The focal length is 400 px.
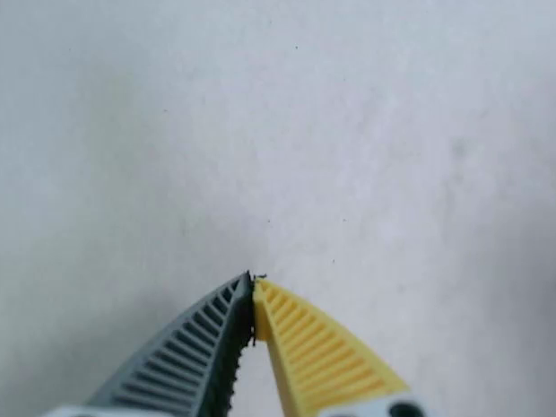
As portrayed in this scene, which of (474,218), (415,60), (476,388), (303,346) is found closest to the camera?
(303,346)

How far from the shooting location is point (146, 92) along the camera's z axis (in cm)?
18.6

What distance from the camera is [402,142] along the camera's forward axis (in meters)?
0.181

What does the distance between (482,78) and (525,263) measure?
0.293ft

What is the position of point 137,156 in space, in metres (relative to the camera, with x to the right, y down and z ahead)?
(-0.061, -0.022, 0.175)

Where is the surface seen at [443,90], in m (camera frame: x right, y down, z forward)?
(0.078, -0.055, 0.191)

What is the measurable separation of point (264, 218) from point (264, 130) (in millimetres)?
42

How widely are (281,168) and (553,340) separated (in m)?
0.125

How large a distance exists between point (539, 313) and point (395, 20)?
0.149m

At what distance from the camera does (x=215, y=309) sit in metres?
0.108

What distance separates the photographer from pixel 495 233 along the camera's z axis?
0.547 feet

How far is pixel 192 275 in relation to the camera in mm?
158

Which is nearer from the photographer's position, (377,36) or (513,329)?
(513,329)

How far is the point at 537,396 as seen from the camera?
0.478 feet

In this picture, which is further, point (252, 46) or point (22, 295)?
point (252, 46)

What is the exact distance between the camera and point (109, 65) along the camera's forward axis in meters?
0.191

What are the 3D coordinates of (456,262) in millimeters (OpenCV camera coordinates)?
(71, 22, 162)

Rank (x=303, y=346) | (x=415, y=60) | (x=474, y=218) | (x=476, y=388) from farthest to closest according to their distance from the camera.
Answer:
1. (x=415, y=60)
2. (x=474, y=218)
3. (x=476, y=388)
4. (x=303, y=346)

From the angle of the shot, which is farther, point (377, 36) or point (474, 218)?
point (377, 36)

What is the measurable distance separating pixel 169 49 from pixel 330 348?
0.531 ft

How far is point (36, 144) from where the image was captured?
176mm

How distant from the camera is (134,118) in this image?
0.181 m

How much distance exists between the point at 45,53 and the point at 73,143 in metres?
0.053
